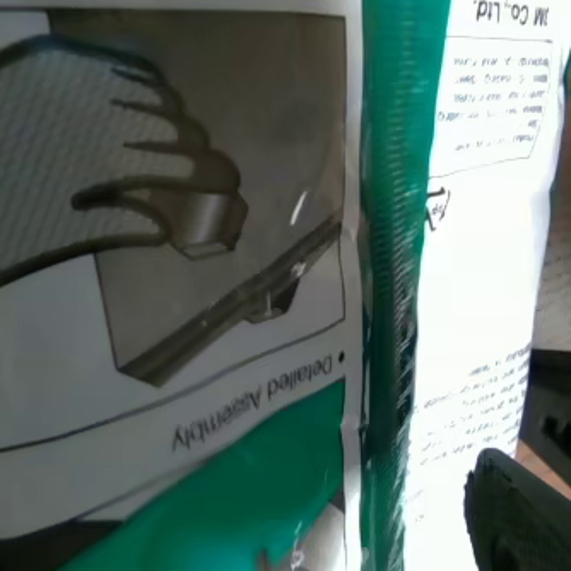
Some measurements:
From the viewpoint of this photo, the package at (69,135) is 5.7 cm away.
With respect to the fingers, the package at (69,135) is located on the left.
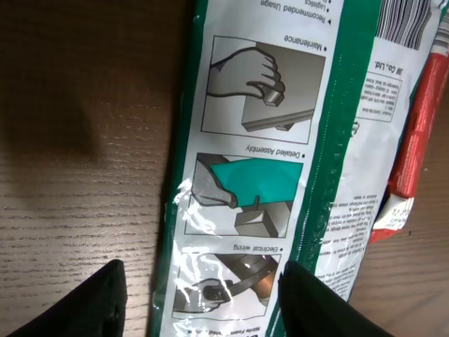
From the viewpoint of this photo, the barcode at (406,14) is 14.6 cm away.
With respect to the fingers, the barcode at (406,14) is located on the right.
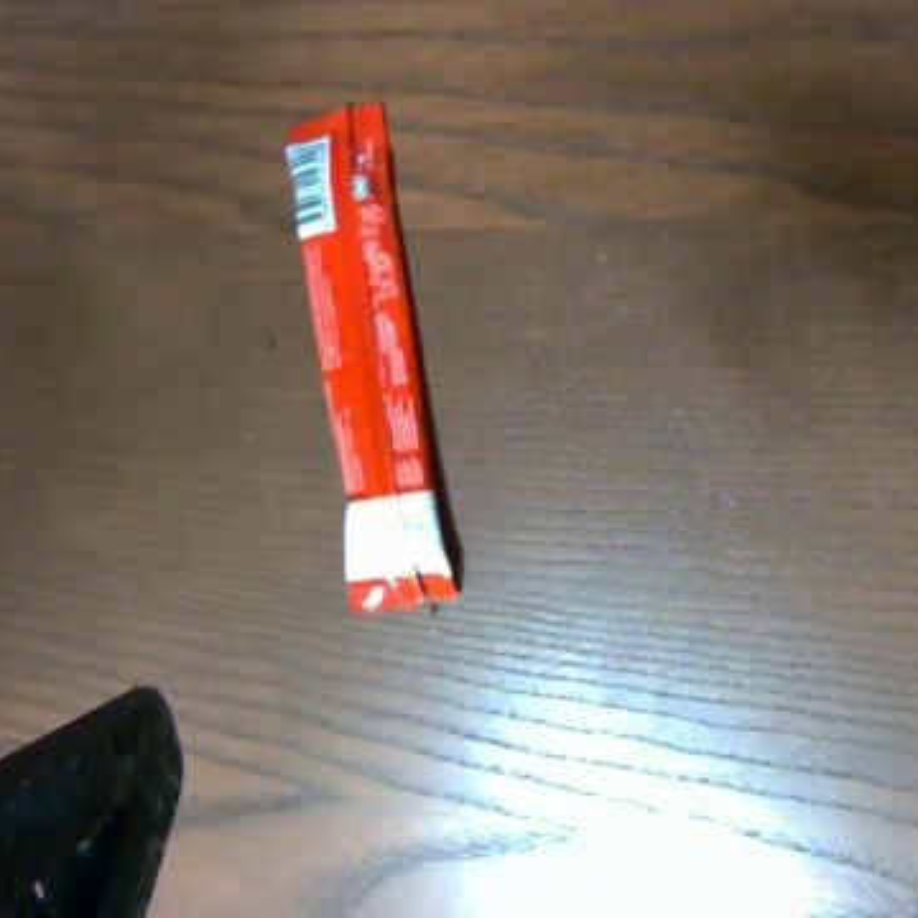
From the viewpoint of this photo, the barcode at (307,154) is 26.0 cm away.
With respect to the fingers, the barcode at (307,154) is located on the left.
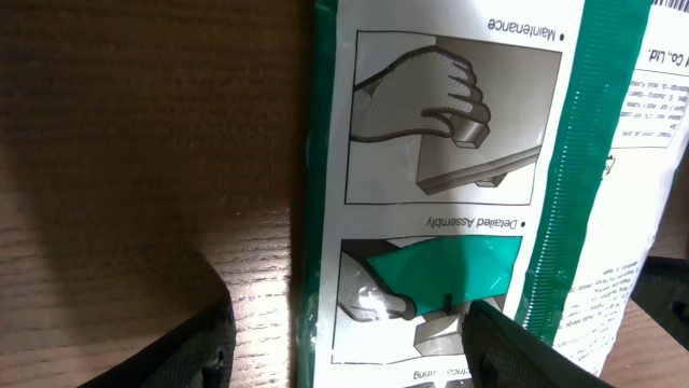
From the viewpoint of this photo, the package at (477,92) is 8.4 cm away.
With respect to the fingers, the package at (477,92) is located on the right.
